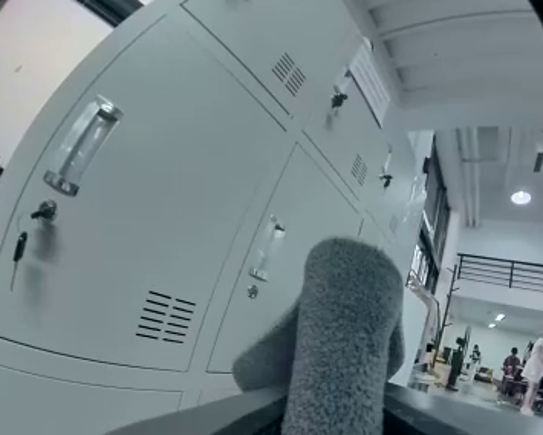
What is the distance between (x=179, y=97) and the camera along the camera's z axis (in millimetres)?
302

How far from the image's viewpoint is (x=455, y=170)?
3894 millimetres

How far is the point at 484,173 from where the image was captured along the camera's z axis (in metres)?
3.614

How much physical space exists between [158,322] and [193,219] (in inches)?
5.54

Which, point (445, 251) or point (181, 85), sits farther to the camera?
point (445, 251)

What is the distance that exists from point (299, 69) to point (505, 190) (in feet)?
18.977

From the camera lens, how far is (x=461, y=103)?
4.011 feet

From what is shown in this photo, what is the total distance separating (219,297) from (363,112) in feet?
1.903

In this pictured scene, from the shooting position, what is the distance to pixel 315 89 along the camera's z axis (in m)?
0.467

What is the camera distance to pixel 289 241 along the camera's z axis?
42.5 cm

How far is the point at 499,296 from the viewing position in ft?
11.560

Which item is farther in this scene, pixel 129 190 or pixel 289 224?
pixel 289 224

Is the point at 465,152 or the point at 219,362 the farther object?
the point at 465,152

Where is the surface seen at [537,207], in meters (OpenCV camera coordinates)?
(5.698, -0.620, 3.077)

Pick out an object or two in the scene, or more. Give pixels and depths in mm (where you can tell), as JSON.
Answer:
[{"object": "lockers", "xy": [159, 235], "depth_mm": 288}, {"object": "cloth", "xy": [335, 371]}]

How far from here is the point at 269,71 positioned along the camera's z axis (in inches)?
15.45

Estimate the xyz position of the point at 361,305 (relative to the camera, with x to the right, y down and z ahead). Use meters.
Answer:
(0.030, 0.029, 0.069)

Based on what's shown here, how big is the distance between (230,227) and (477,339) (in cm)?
688.2
